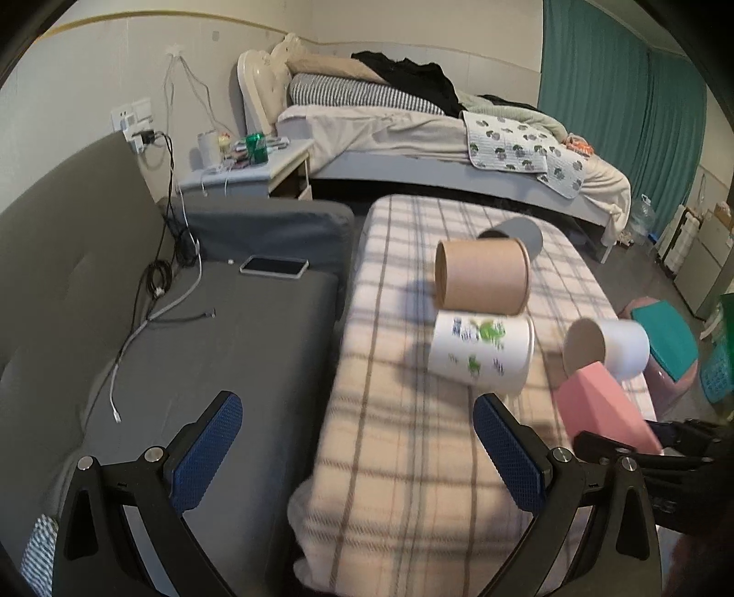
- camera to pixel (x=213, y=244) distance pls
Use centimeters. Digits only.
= 67.6
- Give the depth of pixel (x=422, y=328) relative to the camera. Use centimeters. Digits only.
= 28.2
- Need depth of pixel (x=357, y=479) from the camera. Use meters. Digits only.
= 0.181
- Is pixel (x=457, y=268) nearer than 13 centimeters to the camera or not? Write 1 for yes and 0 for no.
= 0
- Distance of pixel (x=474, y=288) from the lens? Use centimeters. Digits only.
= 24.8
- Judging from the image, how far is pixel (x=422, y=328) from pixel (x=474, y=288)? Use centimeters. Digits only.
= 6.7
